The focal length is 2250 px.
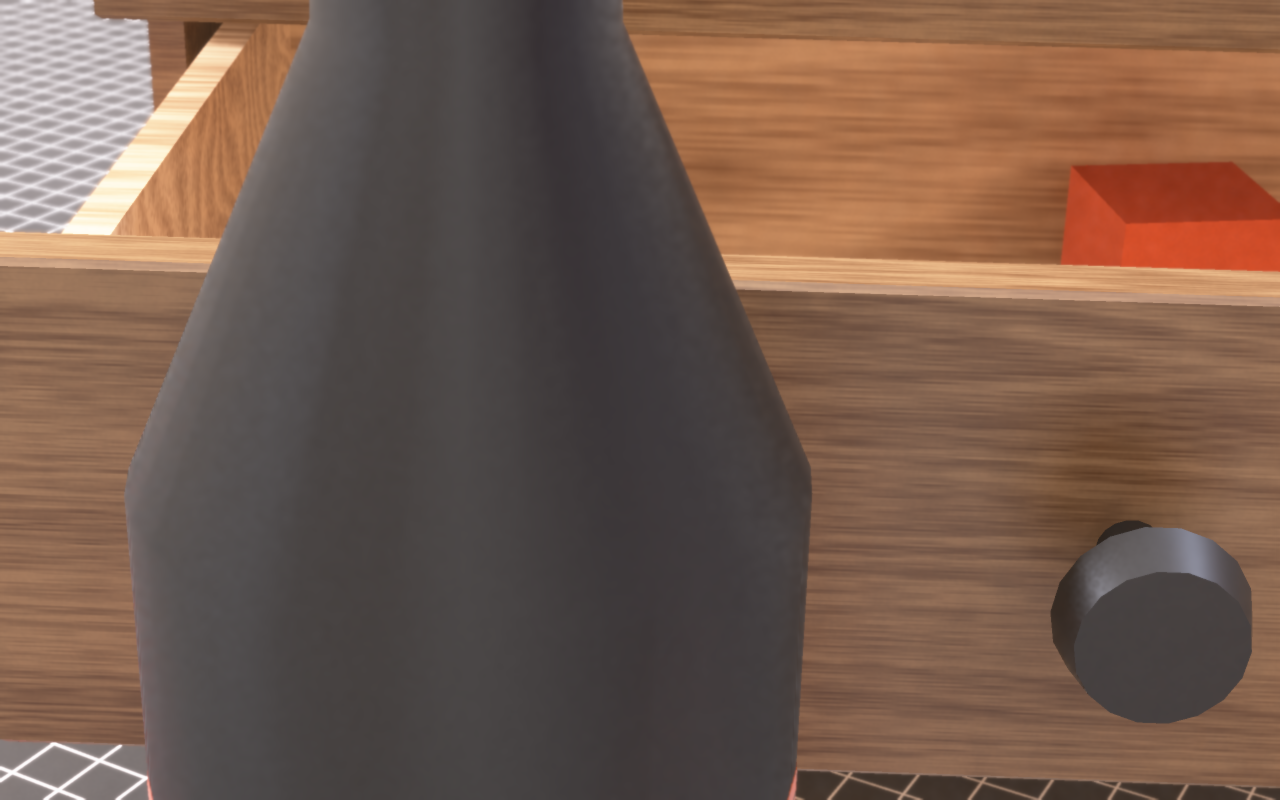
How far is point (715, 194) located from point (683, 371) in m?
0.313

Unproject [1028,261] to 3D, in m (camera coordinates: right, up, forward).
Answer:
(0.093, 0.033, 0.541)

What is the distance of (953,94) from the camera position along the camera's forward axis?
0.524m

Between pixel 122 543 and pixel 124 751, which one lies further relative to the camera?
pixel 124 751

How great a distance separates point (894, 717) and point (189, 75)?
203 millimetres

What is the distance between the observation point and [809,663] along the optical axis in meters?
0.340

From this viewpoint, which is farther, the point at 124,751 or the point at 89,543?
the point at 124,751

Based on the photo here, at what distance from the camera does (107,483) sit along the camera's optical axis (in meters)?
0.332

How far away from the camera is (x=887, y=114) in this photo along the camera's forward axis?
52.7 cm

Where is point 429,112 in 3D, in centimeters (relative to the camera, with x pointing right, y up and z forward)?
(-2.0, 2.8, 21.6)

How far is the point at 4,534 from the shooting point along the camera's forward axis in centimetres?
33.6

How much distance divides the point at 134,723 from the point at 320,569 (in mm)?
142

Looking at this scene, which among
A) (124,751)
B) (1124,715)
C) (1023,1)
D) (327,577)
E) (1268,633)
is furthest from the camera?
(124,751)

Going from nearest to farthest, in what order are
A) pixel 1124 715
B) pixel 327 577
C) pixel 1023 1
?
pixel 327 577 < pixel 1124 715 < pixel 1023 1

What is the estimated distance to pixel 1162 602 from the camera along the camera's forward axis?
30.2 cm

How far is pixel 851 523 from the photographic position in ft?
1.083

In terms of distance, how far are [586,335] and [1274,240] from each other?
28.6 centimetres

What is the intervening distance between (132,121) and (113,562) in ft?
2.155

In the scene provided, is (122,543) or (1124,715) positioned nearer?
(1124,715)

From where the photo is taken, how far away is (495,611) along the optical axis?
218mm

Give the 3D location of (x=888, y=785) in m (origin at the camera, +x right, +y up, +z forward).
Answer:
(0.058, -0.089, 0.523)

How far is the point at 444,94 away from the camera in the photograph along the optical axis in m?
0.216
